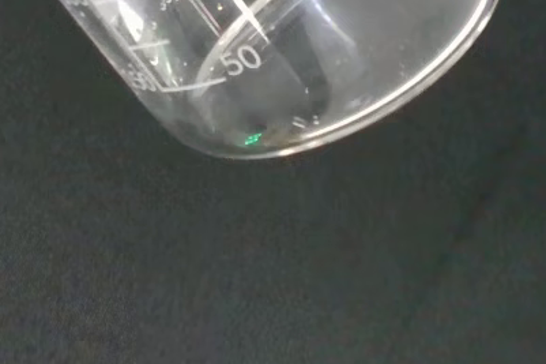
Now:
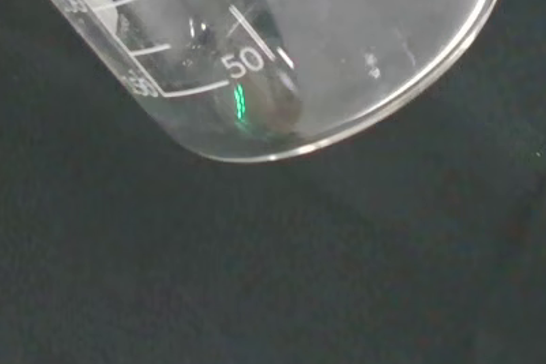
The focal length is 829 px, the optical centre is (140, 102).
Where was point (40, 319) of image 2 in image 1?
[89, 141]
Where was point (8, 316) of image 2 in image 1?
[58, 141]
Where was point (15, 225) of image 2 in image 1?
[57, 52]
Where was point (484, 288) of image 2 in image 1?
[530, 77]
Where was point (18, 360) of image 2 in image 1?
[71, 180]
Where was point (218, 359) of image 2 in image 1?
[264, 165]
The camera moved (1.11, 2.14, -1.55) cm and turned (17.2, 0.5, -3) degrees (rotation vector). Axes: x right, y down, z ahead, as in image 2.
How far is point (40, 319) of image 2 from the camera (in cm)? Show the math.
Same point in image 1: (89, 141)
Lens distortion: small
Corrected for the turn = (89, 141) rotated by (-17.2, -0.5, 3) degrees = (69, 399)
Shift in y = 399 - 319 = 80 px
Pixels from centre = 399 - 102 = 297 px
Depth = (focal length * move down - pixels from centre * move ahead) / shift = (829 * 2.14 - 297 * (-1.55)) / 80 = (1774.06 - (-460.35)) / 80 = 2234.41 / 80 = 27.9 cm
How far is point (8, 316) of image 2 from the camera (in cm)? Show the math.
Same point in image 1: (58, 141)
Lens distortion: small
Corrected for the turn = (58, 141) rotated by (-17.2, -0.5, 3) degrees = (36, 397)
Shift in y = 397 - 316 = 81 px
Pixels from centre = 397 - 102 = 295 px
Depth = (focal length * move down - pixels from centre * move ahead) / shift = (829 * 2.14 - 295 * (-1.55)) / 81 = (1774.06 - (-457.25)) / 81 = 2231.31 / 81 = 27.5 cm
